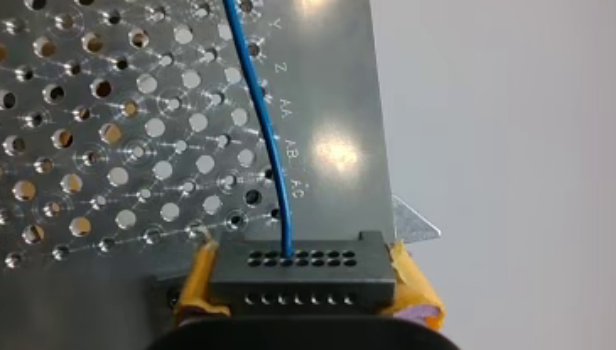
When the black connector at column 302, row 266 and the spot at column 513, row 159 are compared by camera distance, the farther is the spot at column 513, row 159.
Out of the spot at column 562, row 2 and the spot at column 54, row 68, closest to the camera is the spot at column 54, row 68.
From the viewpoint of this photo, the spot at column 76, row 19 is 22.3 cm away.
